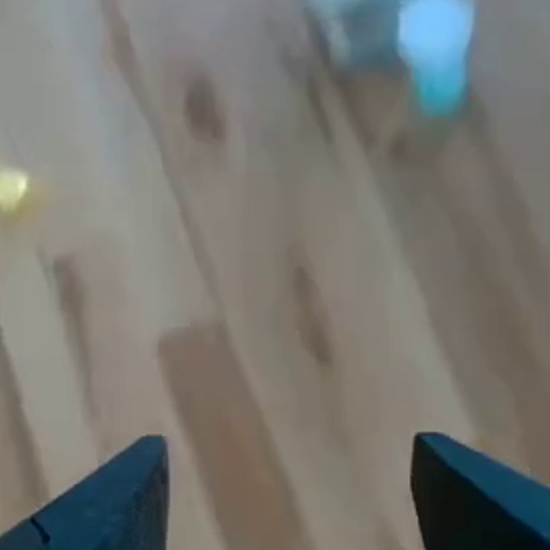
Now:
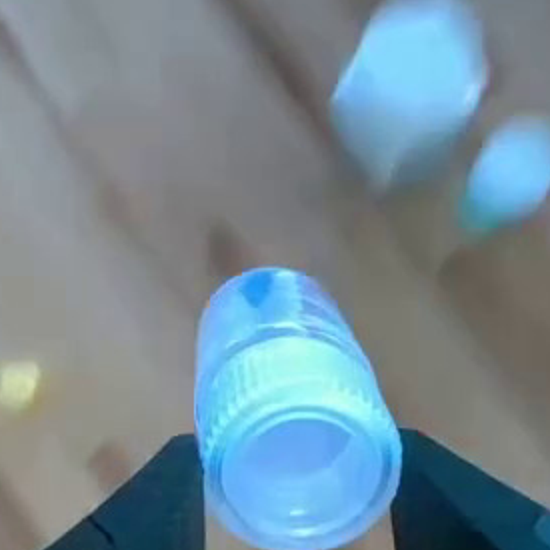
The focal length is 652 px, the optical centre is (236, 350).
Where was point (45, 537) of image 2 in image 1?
[2, 325]
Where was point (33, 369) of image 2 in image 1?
[22, 178]
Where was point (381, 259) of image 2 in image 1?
[333, 130]
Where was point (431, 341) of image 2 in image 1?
[359, 215]
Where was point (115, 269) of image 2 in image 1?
[108, 104]
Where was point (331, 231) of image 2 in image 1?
[295, 97]
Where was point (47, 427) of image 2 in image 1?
[25, 231]
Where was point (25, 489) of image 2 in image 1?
out of view
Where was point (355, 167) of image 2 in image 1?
[331, 40]
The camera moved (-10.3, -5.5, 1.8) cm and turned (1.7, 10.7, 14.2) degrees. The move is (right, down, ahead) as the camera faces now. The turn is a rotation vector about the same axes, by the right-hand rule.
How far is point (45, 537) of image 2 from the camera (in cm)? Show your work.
Match in image 1: (2, 325)
Lens distortion: small
Without the rotation = (2, 325) rotated by (-1.7, -10.7, -14.2) degrees = (-142, 422)
Disparity in x = -142 - 45 = -187 px
Pixels from centre = -142 - 236 = -378 px
Depth = (focal length · move right - pixels from centre · move ahead) / disparity = (652 · (-10.3) - (-378) · 1.8) / (-187) = (-6715.6 - (-680.4)) / (-187) = -6035.2 / (-187) = 32.3 cm
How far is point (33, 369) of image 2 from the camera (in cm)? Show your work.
Match in image 1: (22, 178)
Lens distortion: small
Without the rotation = (22, 178) rotated by (-1.7, -10.7, -14.2) degrees = (-158, 262)
Disparity in x = -158 - 33 = -191 px
Pixels from centre = -158 - 236 = -394 px
Depth = (focal length · move right - pixels from centre · move ahead) / disparity = (652 · (-10.3) - (-394) · 1.8) / (-191) = (-6715.6 - (-709.2)) / (-191) = -6006.4 / (-191) = 31.4 cm
